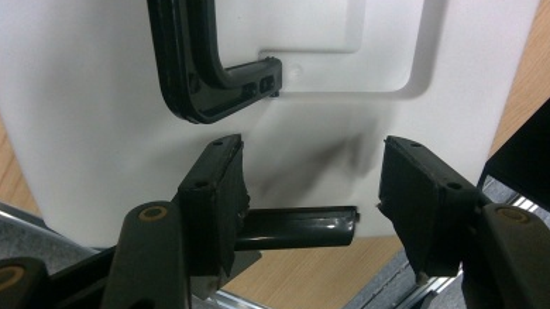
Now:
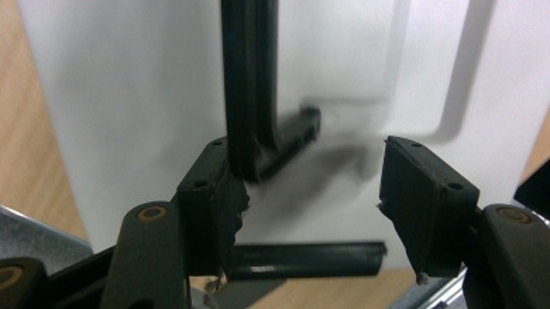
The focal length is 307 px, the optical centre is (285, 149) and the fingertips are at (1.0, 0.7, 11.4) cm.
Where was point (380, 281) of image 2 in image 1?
[359, 248]
